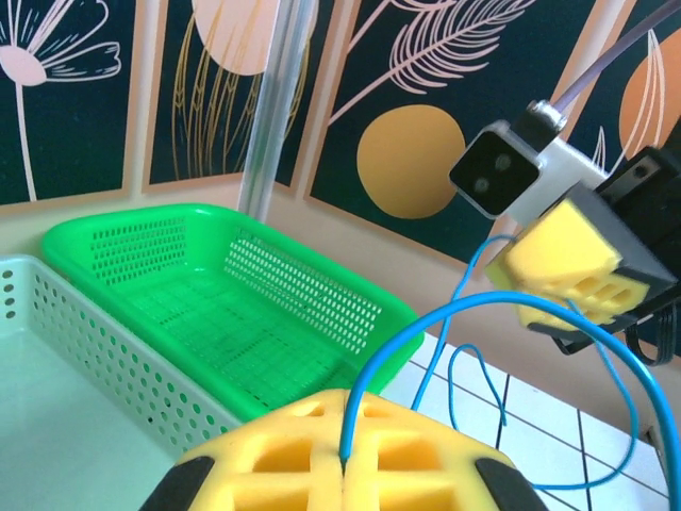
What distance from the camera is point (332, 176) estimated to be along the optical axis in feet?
2.39

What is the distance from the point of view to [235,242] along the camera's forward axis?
1.985 feet

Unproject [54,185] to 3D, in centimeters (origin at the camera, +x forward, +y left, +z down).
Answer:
(45.7, 31.1, -7.9)

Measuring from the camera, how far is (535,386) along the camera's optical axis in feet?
2.17

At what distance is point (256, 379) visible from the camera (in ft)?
1.50

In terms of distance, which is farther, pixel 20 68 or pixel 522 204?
pixel 20 68

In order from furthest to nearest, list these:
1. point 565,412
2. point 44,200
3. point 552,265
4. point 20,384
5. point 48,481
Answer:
point 565,412, point 44,200, point 20,384, point 48,481, point 552,265

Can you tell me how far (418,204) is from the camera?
676 millimetres

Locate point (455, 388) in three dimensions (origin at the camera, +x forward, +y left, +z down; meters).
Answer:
(0.552, -0.155, 0.171)

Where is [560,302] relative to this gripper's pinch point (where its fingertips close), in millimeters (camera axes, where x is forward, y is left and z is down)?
(78, -90, -16)

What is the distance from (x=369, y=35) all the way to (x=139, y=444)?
61.4cm

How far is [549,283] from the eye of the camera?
162 mm

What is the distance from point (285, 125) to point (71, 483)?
59.5 centimetres

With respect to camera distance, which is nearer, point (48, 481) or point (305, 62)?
point (48, 481)

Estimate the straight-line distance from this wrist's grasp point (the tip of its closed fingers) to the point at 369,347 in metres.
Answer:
0.43

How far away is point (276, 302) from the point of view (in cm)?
57.8

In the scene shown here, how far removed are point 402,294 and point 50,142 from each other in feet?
1.75

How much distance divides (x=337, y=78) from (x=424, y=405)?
0.51m

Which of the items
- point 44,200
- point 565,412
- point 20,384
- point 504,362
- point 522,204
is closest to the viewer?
point 522,204

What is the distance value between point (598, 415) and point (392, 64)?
0.62m

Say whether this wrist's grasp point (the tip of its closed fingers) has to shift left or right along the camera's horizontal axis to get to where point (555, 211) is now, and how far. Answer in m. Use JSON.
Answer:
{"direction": "right", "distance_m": 0.086}

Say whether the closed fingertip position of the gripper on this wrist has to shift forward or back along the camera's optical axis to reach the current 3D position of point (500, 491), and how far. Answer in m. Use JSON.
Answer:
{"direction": "back", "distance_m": 0.037}

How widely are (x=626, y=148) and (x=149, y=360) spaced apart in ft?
1.98

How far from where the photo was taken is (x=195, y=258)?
0.61m

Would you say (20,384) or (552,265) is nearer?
(552,265)

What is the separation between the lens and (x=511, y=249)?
0.17m

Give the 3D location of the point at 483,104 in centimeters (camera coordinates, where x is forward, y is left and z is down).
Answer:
(59.7, -20.7, -21.8)
